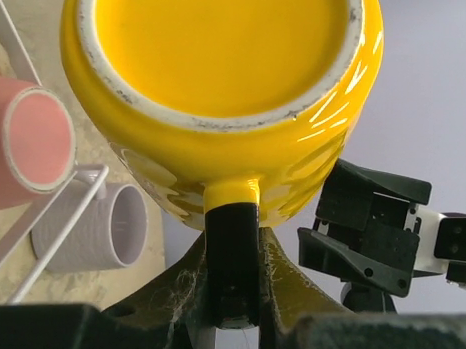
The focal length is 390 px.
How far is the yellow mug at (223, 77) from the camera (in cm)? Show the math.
Real span ≈ 7.4 cm
Edge pixels: (68, 77), (375, 77)
Span in the image = 375 - 68 = 307 px
Distance = focal length × real span / span in the image = 390 × 7.4 / 307 = 9.4 cm
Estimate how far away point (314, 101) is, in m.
0.089
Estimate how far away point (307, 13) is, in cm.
9.7
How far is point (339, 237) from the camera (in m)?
0.379
